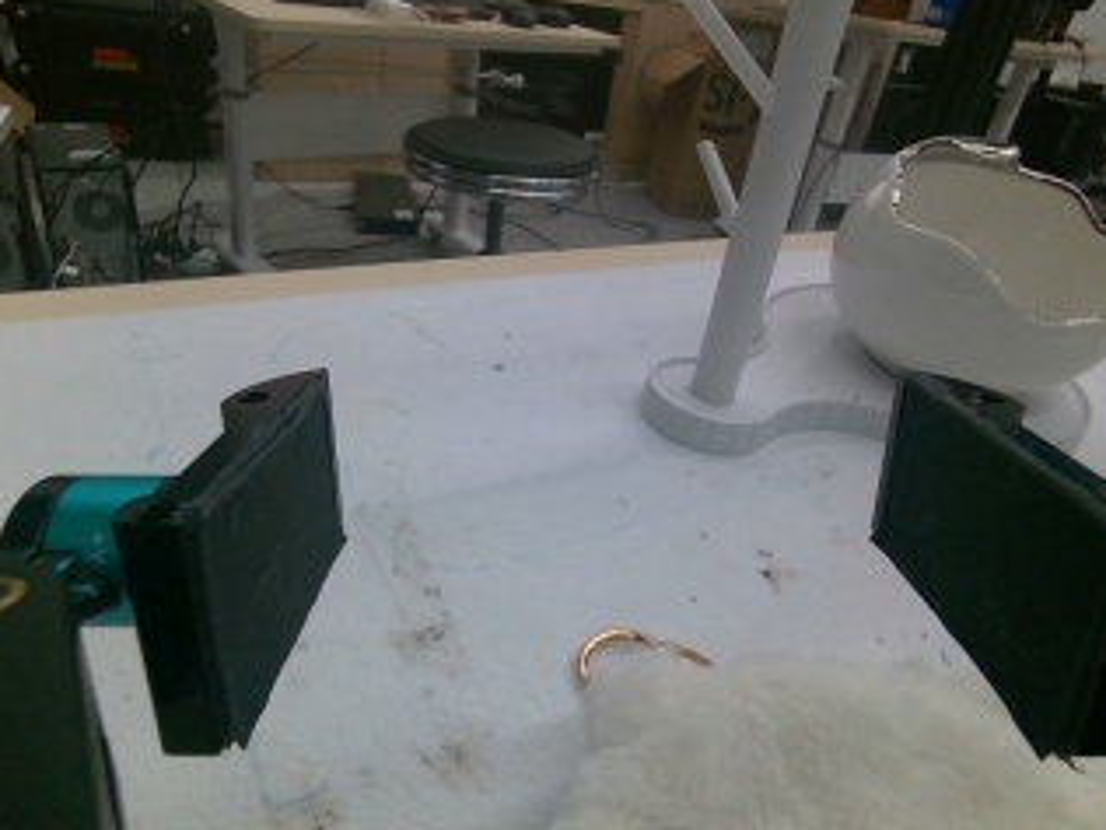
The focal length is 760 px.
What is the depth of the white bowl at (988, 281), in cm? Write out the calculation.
True size ~ 12.5 cm
Edges: (859, 197), (1103, 355)
Size in the image = sqrt((1103 - 859)**2 + (355 - 197)**2) = 291 px
Distance = focal length * true size / size in the image = 760 * 12.5 / 291 = 32.6 cm
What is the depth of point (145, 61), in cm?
224.3
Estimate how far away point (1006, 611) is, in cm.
8.0
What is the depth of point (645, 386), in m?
0.339
